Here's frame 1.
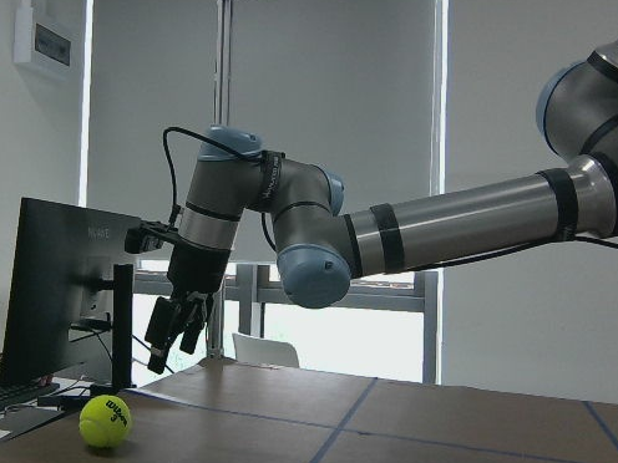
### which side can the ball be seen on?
left

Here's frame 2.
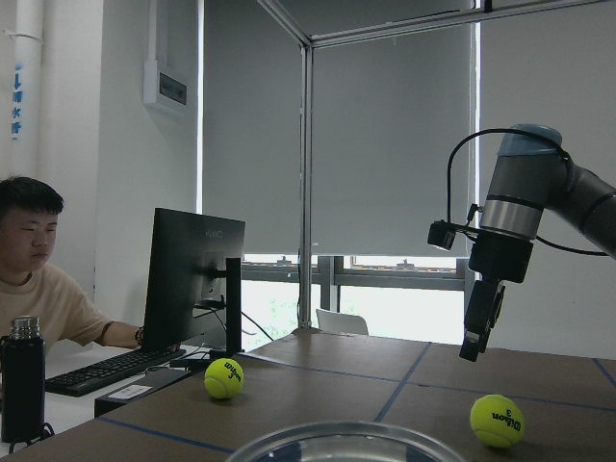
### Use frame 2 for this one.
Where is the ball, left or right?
right

